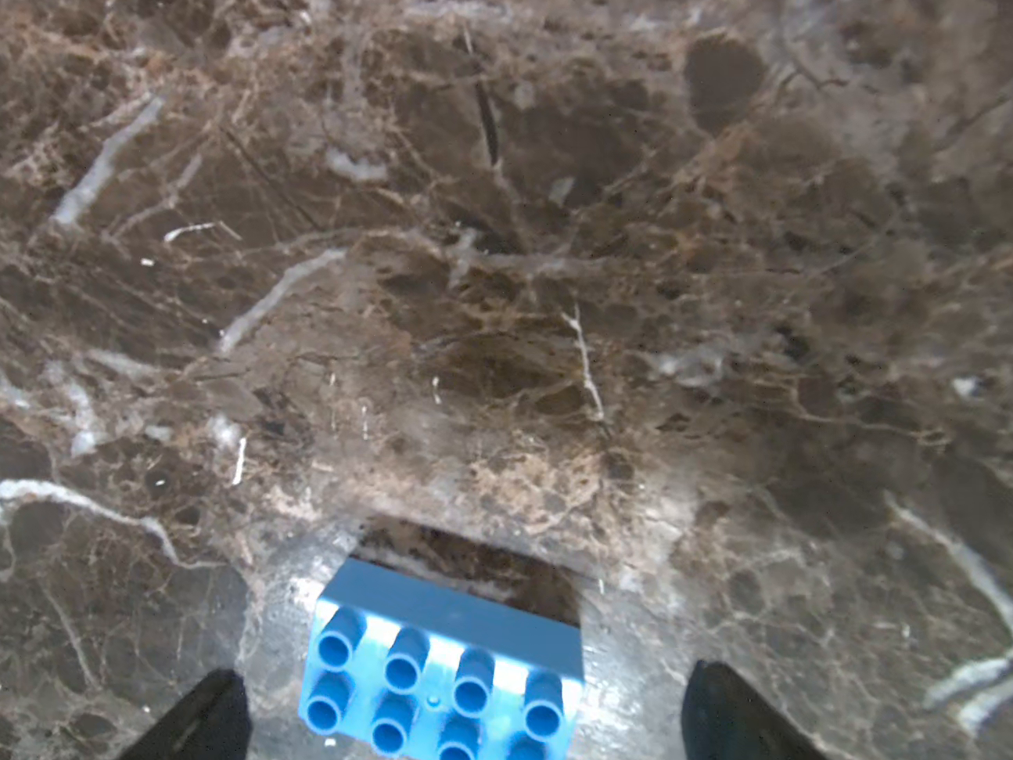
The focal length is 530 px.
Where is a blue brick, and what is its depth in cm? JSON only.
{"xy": [442, 676], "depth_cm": 12.1}
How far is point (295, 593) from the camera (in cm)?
14.6
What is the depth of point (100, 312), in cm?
14.1
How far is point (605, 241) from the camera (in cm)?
11.9
